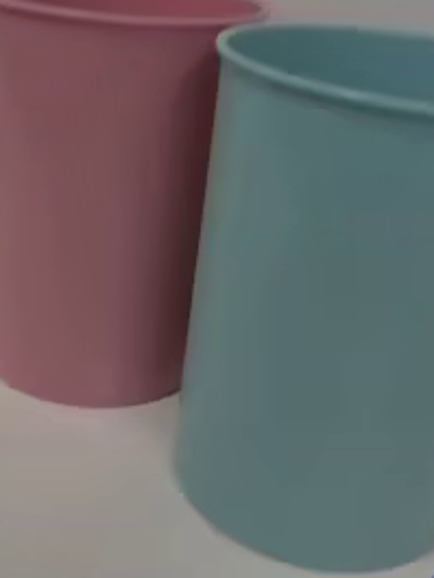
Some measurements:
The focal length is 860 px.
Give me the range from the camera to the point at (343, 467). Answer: 38.9 cm
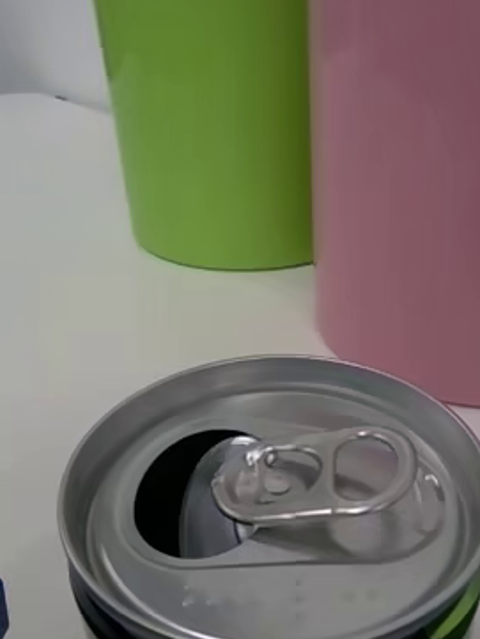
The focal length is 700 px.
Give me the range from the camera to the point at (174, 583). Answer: 7.2 cm
